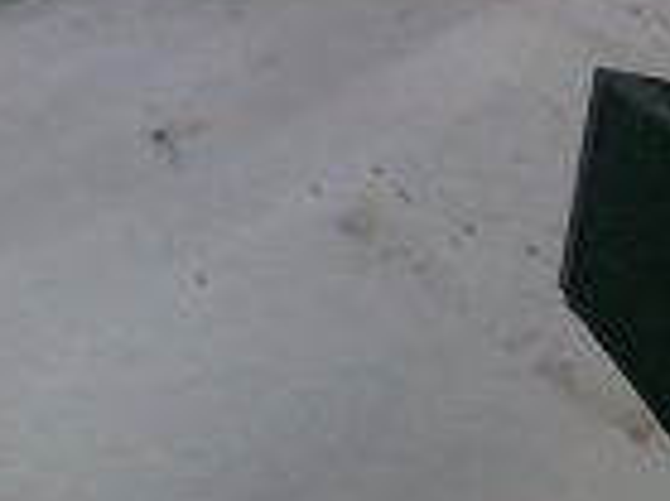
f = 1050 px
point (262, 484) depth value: 20 centimetres
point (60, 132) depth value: 25 centimetres
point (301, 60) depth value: 28 centimetres
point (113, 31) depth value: 28 centimetres
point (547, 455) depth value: 22 centimetres
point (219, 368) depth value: 21 centimetres
